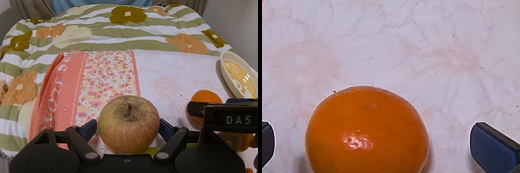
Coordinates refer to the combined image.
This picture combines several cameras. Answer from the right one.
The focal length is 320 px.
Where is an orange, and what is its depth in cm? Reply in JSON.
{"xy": [367, 143], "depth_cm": 13.0}
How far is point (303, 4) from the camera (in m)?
0.253
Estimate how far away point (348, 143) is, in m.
0.132
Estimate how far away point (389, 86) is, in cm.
20.3
